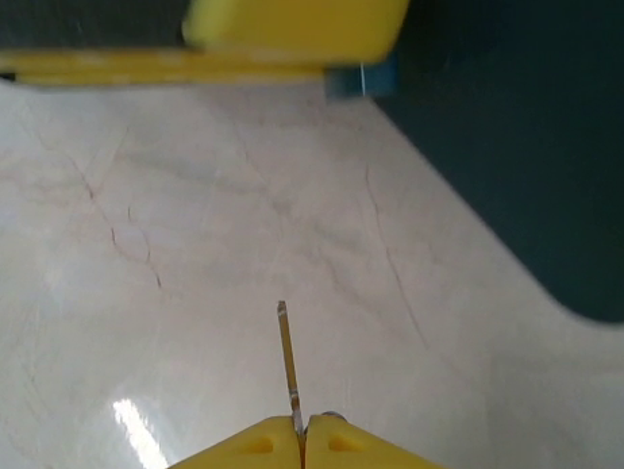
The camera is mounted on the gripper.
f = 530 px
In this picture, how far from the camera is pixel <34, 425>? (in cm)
Depth: 16.8 centimetres.
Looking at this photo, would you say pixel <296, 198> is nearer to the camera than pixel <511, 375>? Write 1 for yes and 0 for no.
0
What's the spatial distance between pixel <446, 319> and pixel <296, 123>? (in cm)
I'd say 8.5 centimetres.
